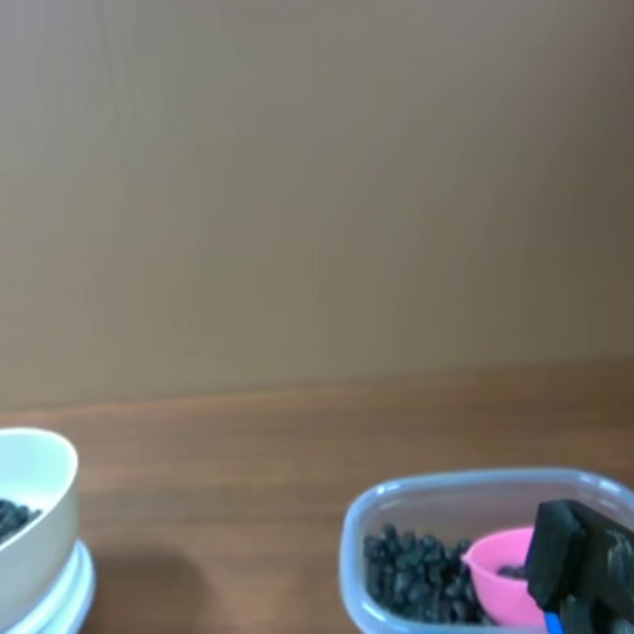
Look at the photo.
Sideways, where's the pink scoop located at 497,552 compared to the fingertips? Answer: Right 128 mm
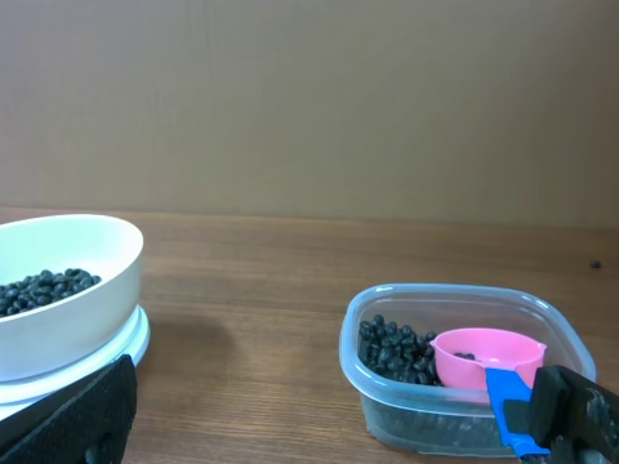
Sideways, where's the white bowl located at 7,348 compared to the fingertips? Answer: Left 207 mm
